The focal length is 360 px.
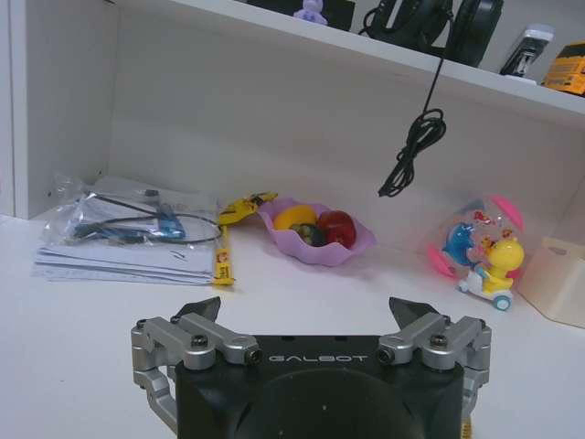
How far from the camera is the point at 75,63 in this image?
533 millimetres

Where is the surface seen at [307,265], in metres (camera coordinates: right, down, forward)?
(0.032, 0.072, 0.597)

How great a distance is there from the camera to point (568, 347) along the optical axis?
0.545m

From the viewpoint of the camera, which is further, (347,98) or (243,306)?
(347,98)

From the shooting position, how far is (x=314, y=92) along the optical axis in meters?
0.673

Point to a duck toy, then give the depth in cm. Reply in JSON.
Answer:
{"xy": [505, 258], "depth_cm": 60.1}

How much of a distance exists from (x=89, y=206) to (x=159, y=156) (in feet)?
0.789

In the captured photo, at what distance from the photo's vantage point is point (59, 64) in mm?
498

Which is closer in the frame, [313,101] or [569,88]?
[569,88]

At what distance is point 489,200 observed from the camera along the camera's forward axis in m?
0.684

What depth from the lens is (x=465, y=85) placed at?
48.1cm

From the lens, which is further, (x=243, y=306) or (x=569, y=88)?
(x=569, y=88)

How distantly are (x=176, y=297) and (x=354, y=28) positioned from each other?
538 mm

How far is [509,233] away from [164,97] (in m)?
0.681

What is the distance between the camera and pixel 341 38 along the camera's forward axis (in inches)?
16.97

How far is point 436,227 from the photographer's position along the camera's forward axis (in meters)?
0.772

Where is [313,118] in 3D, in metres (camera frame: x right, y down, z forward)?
(0.050, -0.201, 0.690)

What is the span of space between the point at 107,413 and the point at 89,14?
55.7 centimetres

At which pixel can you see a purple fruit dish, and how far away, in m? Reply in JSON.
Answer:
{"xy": [318, 233], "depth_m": 0.595}
